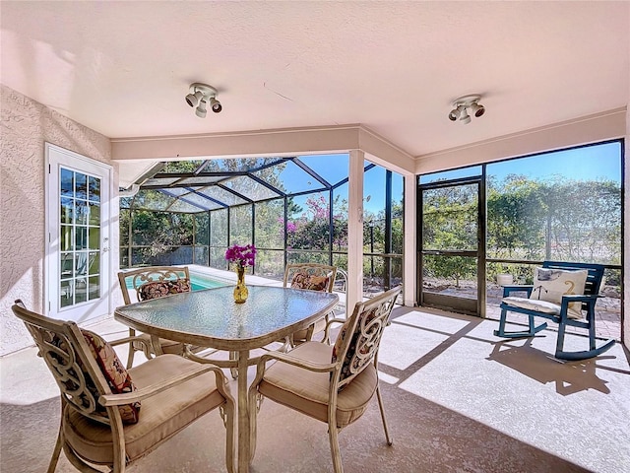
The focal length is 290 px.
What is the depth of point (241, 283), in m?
1.988
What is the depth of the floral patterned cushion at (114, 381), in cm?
100.7
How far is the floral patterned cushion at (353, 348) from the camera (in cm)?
127.2
